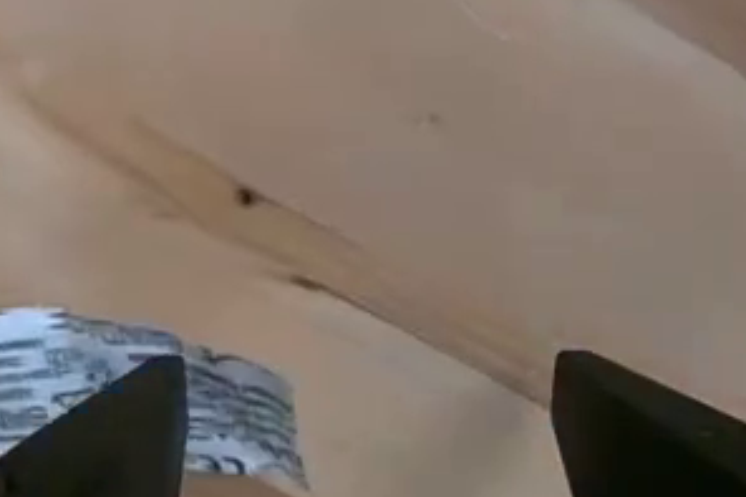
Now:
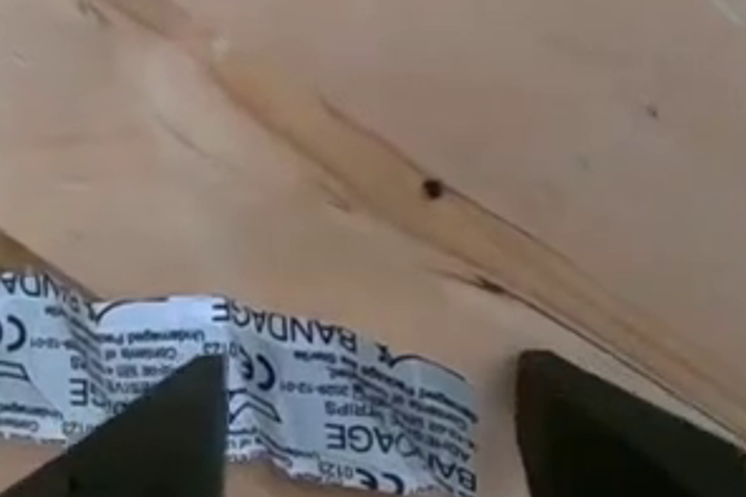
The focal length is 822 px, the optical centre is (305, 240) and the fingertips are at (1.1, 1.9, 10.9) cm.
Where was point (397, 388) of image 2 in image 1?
[222, 384]
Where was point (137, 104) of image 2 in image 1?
out of view
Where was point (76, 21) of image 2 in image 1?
out of view
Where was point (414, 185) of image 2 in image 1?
[228, 194]
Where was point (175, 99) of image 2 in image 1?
out of view
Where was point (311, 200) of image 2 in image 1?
[132, 212]
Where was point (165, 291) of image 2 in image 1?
[1, 305]
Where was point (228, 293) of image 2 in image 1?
[63, 303]
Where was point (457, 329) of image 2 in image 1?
[280, 326]
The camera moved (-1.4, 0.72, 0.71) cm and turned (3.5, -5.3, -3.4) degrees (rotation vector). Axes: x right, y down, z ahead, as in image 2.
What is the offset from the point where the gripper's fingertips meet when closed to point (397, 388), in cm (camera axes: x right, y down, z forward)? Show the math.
In image 1: (222, 384)
Lens distortion: small
Without the rotation = (222, 384) rotated by (-3.5, 5.3, 3.4) degrees = (288, 432)
Parallax in x = 288 − 397 = -109 px
Pixels from centre = 288 − 305 = -17 px
Depth = (focal length × move right − pixels from centre × move ahead) ÷ parallax = (822 × (-1.4) − (-17) × 0.71) ÷ (-109) = (-1150.8 − (-12.07)) ÷ (-109) = -1138.73 ÷ (-109) = 10.4 cm
Right of the camera = (x − centre x) × depth ÷ focal length = (397 − 305) × 10.4 ÷ 822 = 1.2 cm
Down from the camera = (y − centre y) × depth ÷ focal length = (388 − 240) × 10.4 ÷ 822 = 1.9 cm
Offset = (right, down, depth) − fingertips = (1.2, 1.9, 10.4) − (1.1, 1.9, 10.9) = (0.1, 0.0, -0.5) cm
Between the fingers? yes
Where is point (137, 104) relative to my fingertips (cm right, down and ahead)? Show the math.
In image 1: out of view, so can't triangulate
Depth by eye ≈ 11.0 cm
Right of the camera = (x − centre x) × depth ÷ focal length = (137 − 305) × 11.0 ÷ 822 = -2.2 cm
Down from the camera = (y − centre y) × depth ÷ focal length = (104 − 240) × 11.0 ÷ 822 = -1.8 cm
Offset = (right, down, depth) − fingertips = (-2.2, -1.8, 11.0) − (1.1, 1.9, 10.9) = (-3.3, -3.7, 0.1) cm
Between the fingers? no
